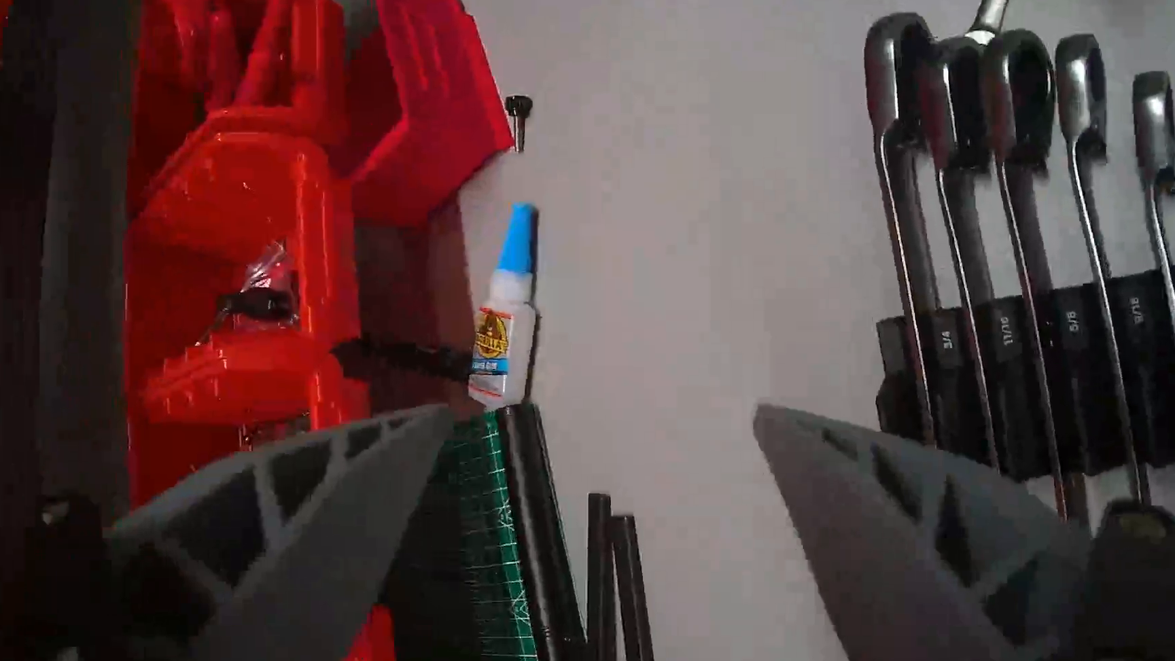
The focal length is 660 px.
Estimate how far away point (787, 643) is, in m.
0.249
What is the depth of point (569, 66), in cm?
36.0
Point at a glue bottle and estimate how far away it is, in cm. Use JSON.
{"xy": [507, 320], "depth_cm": 34.5}
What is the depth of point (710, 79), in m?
0.299
